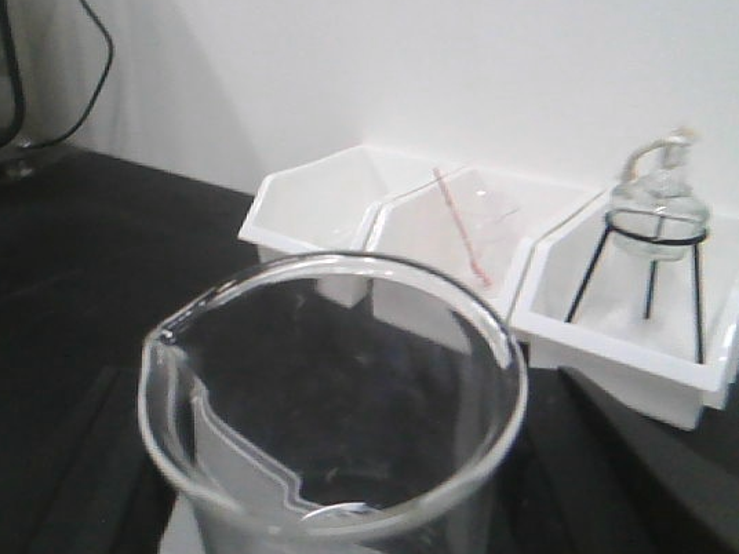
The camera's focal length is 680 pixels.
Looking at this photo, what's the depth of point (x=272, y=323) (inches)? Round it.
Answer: About 5 inches.
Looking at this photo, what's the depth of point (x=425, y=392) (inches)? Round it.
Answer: About 5 inches.
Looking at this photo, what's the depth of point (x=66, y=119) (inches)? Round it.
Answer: About 48 inches.
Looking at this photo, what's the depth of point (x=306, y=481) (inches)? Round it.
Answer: About 5 inches.
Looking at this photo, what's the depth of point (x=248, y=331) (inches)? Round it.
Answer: About 5 inches.
